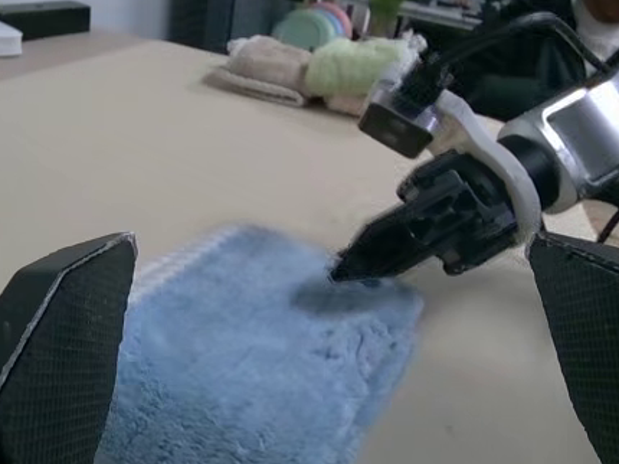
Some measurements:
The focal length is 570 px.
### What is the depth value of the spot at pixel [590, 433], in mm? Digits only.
84

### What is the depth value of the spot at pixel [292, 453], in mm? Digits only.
190

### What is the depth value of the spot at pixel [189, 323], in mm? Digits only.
243

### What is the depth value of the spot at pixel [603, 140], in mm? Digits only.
292

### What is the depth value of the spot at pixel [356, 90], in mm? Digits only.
648

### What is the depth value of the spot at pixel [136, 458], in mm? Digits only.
180

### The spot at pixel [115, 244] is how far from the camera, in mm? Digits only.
93

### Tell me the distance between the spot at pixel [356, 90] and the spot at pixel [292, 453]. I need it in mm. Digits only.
519

